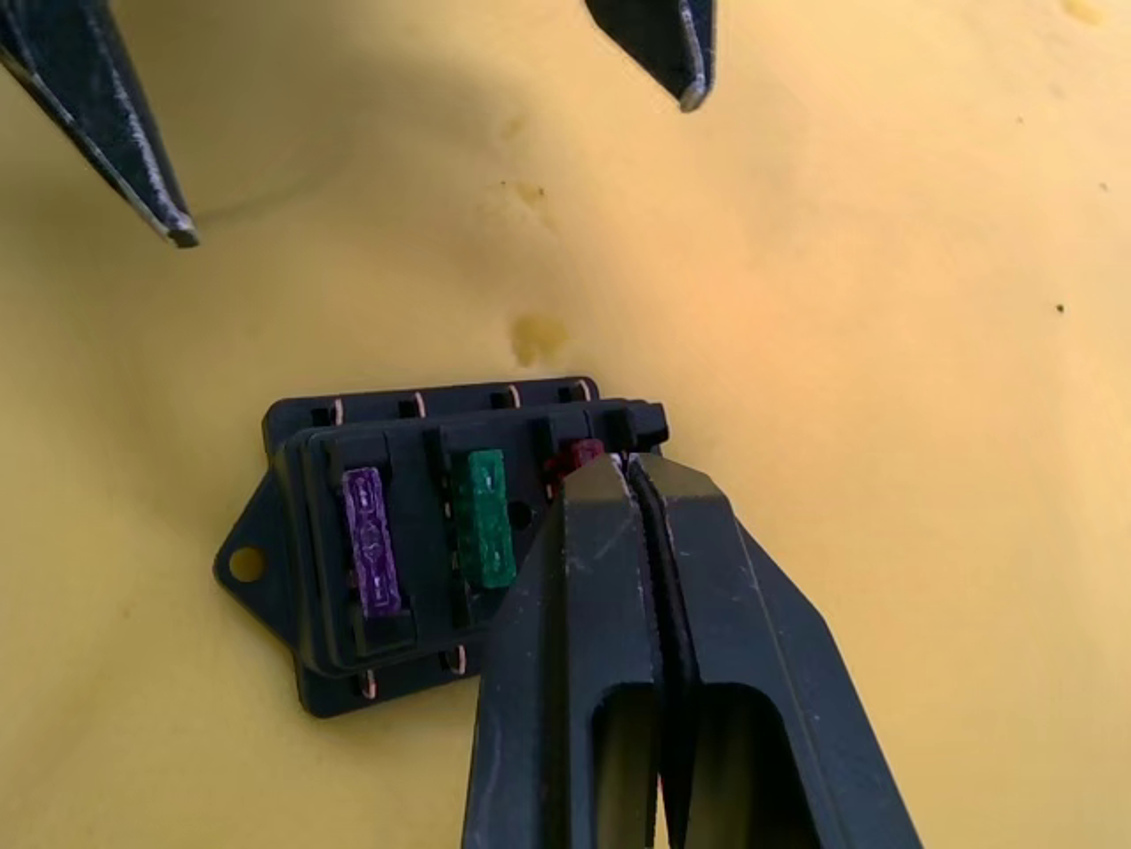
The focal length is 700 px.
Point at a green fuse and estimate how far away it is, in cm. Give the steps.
Position in the image: (485, 547)
Endpoints: (474, 451), (490, 588)
Apparent size = sqrt((490 - 474)^2 + (588 - 451)^2) = 138 px
Real size: about 2.3 cm
Distance = focal length * real size / apparent size = 700 * 2.3 / 138 = 11.7 cm
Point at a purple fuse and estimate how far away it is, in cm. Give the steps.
Position in the image: (375, 566)
Endpoints: (358, 469), (382, 615)
Apparent size = sqrt((382 - 358)^2 + (615 - 469)^2) = 148 px
Real size: about 2.4 cm
Distance = focal length * real size / apparent size = 700 * 2.4 / 148 = 11.4 cm
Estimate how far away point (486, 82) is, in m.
0.16
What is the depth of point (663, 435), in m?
0.14
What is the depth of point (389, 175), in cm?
14.6
